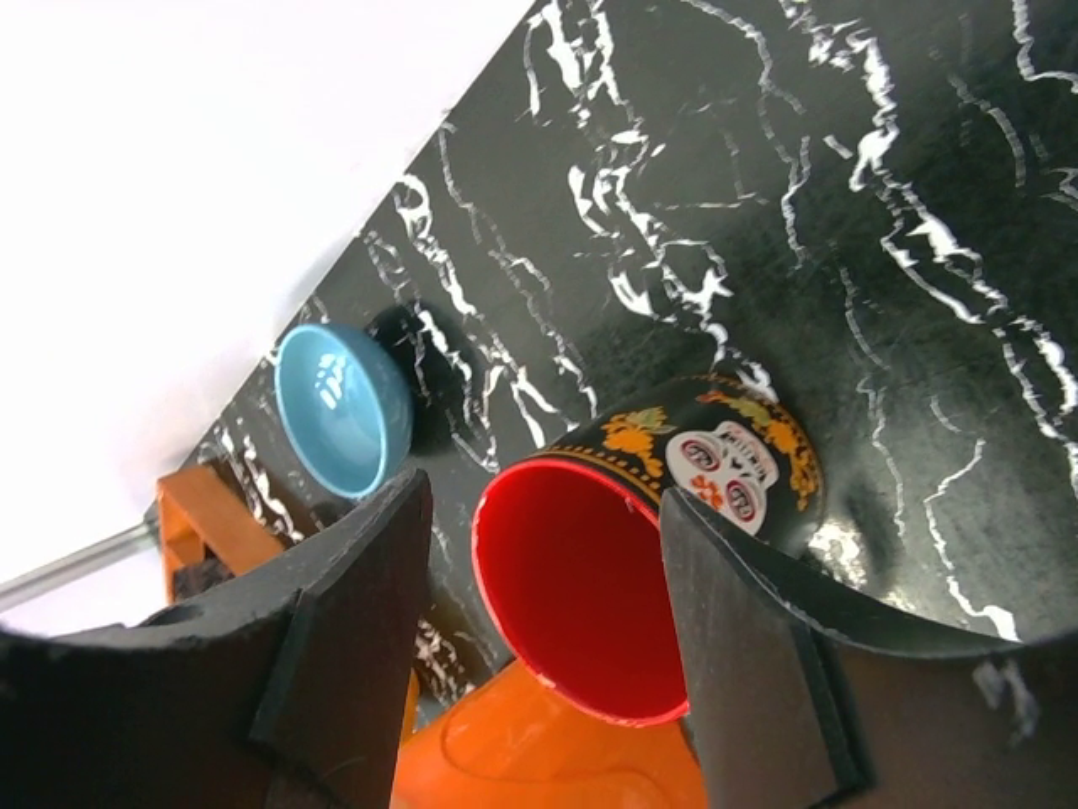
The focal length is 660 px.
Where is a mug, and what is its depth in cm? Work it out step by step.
Location: (566, 557)
Opposite edges: (534, 672), (741, 383)
Size in the image = sqrt((741 - 534)^2 + (672 - 383)^2) = 355 px
Physical size: about 14.8 cm
Depth = focal length * physical size / size in the image = 660 * 14.8 / 355 = 27.5 cm
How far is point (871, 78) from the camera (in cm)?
22.7
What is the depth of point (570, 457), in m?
0.22
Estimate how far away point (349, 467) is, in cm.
45.6
